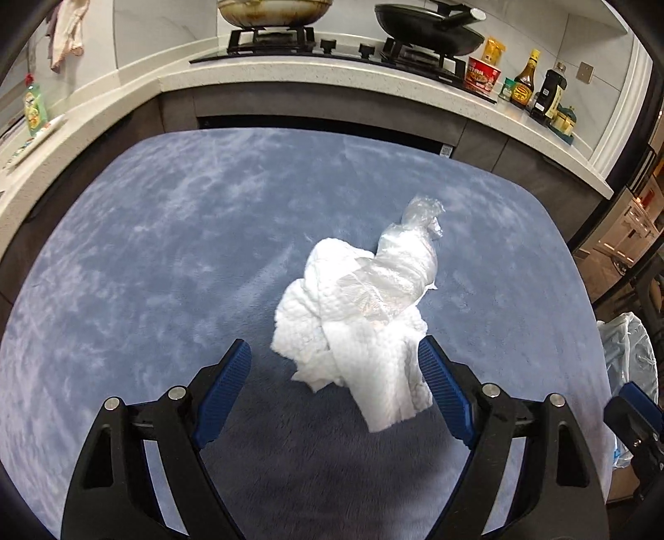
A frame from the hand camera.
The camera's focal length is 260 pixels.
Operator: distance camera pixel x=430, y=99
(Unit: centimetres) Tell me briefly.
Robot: It's about 38 cm away.
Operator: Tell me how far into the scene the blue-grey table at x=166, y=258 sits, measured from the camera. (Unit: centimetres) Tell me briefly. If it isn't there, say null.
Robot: 17 cm from the camera.
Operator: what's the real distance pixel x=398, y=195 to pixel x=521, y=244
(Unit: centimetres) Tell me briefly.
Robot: It comes to 15 cm.
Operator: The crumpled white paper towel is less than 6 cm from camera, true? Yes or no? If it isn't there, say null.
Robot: no
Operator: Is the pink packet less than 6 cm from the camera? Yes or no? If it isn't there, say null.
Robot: null
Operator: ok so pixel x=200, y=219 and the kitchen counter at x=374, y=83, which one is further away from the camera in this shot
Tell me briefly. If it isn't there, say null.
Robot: Probably the kitchen counter at x=374, y=83.
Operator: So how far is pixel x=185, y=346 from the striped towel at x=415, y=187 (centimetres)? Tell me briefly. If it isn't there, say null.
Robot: null
